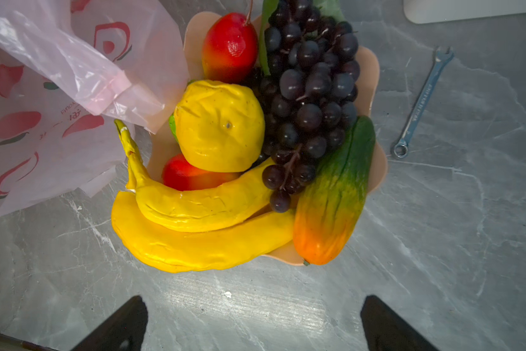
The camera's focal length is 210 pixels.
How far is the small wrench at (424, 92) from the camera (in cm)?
22.2
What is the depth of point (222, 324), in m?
0.27
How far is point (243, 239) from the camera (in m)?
0.18
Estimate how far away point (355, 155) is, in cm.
17.3
